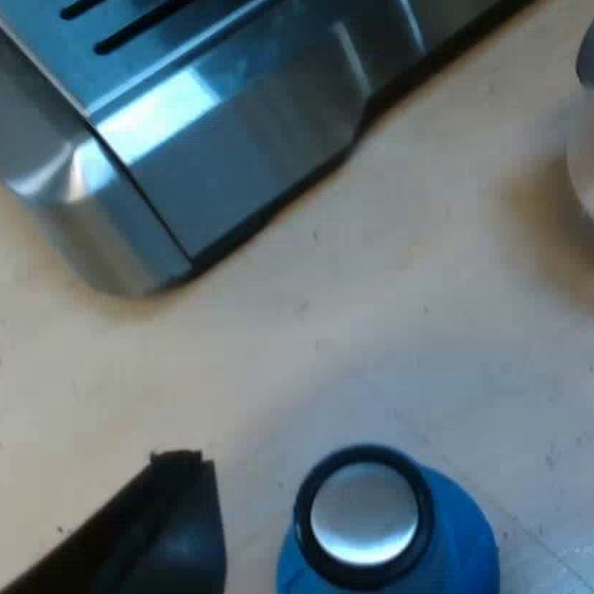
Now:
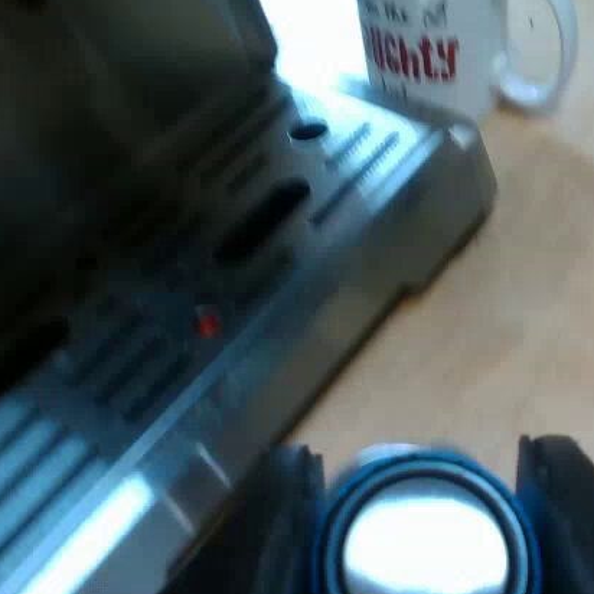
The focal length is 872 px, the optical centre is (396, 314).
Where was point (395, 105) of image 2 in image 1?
out of view
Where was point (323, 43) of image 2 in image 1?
out of view
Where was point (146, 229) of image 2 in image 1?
out of view
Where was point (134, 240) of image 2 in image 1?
out of view
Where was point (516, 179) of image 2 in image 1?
out of view
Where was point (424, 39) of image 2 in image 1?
out of view
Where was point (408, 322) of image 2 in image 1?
out of view
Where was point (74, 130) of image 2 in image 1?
out of view
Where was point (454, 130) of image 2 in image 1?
out of view
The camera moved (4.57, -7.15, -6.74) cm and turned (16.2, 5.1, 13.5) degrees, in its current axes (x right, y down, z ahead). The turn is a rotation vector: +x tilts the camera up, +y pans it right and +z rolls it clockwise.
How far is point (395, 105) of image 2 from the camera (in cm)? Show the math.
In image 1: out of view, so can't triangulate
Depth by eye ≈ 41.6 cm
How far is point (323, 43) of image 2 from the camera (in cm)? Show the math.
In image 1: out of view, so can't triangulate
Depth by eye ≈ 55.8 cm
